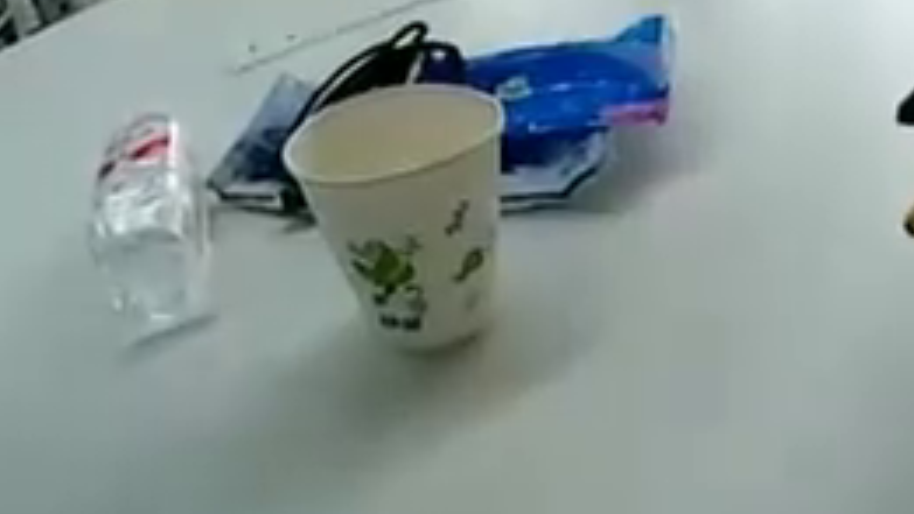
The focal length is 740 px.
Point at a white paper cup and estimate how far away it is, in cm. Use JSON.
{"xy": [386, 183], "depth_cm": 22.0}
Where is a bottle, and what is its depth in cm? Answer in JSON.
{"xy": [145, 229], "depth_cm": 29.2}
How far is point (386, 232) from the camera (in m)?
0.233
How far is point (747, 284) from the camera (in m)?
0.274
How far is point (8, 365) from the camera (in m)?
0.314
